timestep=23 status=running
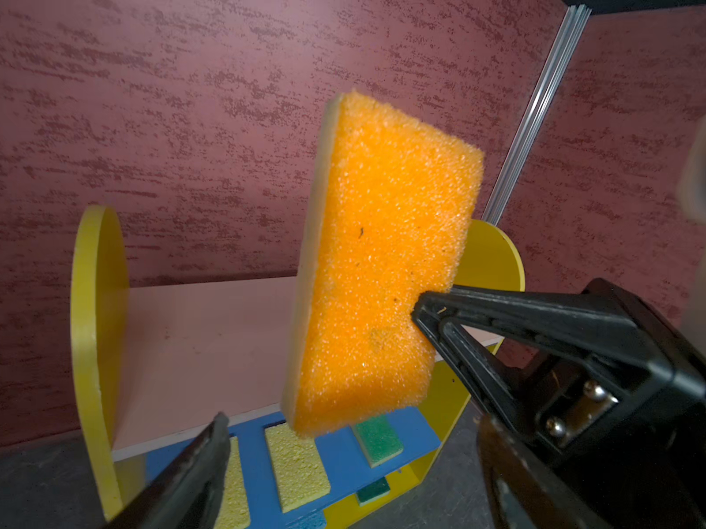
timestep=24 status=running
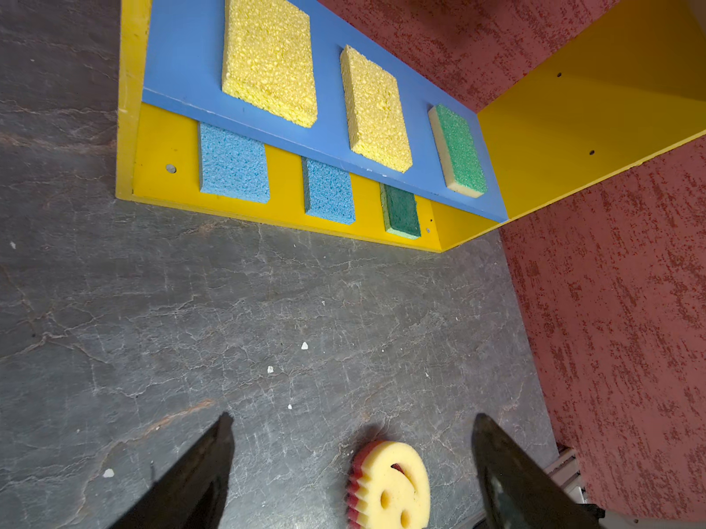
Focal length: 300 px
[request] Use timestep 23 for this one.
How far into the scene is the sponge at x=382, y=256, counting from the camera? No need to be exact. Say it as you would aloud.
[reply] eleven centimetres
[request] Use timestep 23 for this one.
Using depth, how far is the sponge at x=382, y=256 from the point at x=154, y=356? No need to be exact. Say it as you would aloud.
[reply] twenty-eight centimetres
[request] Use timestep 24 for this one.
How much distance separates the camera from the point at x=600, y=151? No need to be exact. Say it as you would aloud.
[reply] thirty-nine centimetres
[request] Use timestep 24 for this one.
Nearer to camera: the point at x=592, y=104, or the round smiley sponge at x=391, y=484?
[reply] the round smiley sponge at x=391, y=484
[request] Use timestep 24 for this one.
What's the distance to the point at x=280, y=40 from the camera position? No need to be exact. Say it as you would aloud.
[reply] twenty-six centimetres
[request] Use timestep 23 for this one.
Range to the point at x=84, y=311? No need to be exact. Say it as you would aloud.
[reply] nineteen centimetres
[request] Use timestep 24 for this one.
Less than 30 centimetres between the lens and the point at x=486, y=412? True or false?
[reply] false
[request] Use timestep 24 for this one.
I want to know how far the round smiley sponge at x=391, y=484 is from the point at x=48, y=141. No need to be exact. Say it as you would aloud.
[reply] forty-six centimetres
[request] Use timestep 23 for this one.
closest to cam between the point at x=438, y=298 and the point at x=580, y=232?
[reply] the point at x=438, y=298
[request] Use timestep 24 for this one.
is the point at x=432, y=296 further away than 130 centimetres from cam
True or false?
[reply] false
